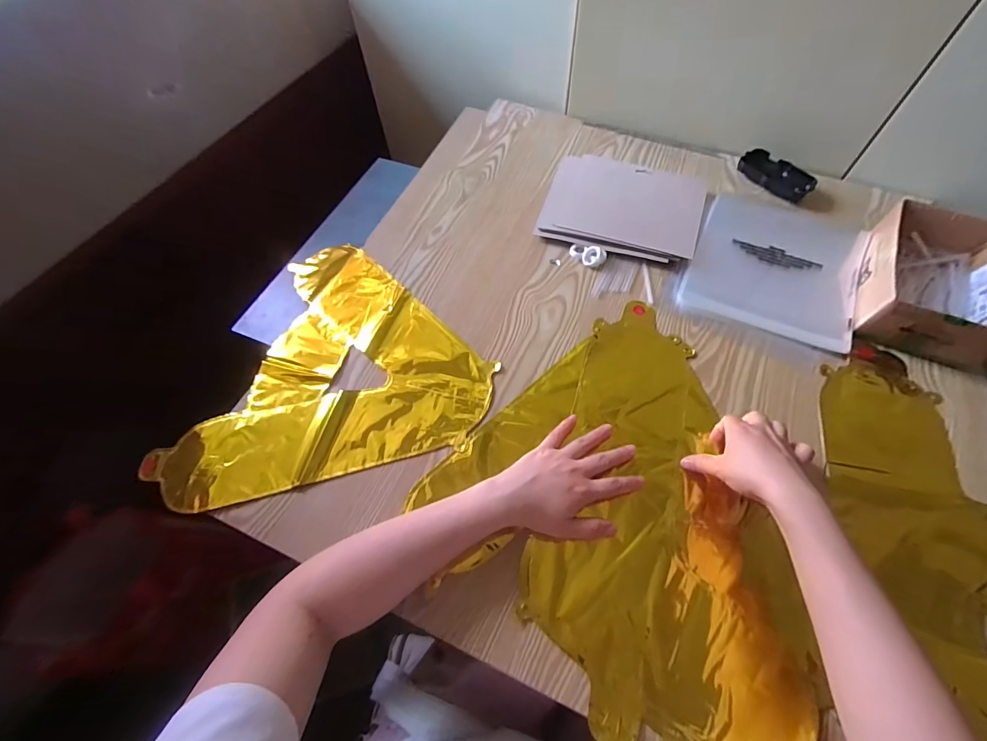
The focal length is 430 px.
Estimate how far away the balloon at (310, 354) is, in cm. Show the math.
Opposite edges: (378, 263), (169, 510)
Real size ≈ 39.1 cm
Apparent size = sqrt((378 - 169)^2 + (510 - 263)^2) = 324 px
Depth = focal length * real size / apparent size = 430 * 39.1 / 324 = 51.9 cm
